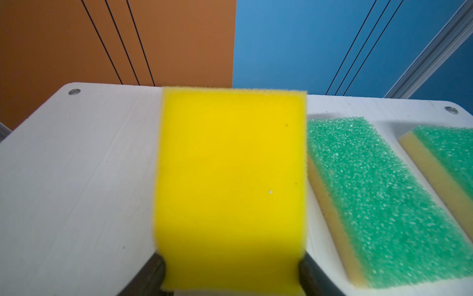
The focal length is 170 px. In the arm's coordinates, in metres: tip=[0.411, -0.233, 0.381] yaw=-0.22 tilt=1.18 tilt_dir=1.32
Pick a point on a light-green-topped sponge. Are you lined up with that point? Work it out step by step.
Light-green-topped sponge: pixel (399, 242)
Spot straight below the gripper: (227, 248)
Error right in the picture ≈ 0.100 m
Error up in the picture ≈ -0.001 m
Picture right, in the arm's axes = (cos(yaw), sin(yaw)) = (cos(-0.22), sin(-0.22)) = (0.976, -0.218)
Picture up, in the arm's axes = (-sin(yaw), cos(yaw)) = (0.218, 0.976)
Move = error right * picture right + error up * picture up = 0.100 * (0.976, -0.218) + (-0.001) * (0.218, 0.976) = (0.097, -0.023) m
New position = tip + move = (0.411, -0.233) + (0.097, -0.023) = (0.508, -0.256) m
Distance to move = sqrt(0.097^2 + (-0.023)^2) = 0.100 m
Lined up (within 0.02 m)? 0.100 >= 0.02, so no
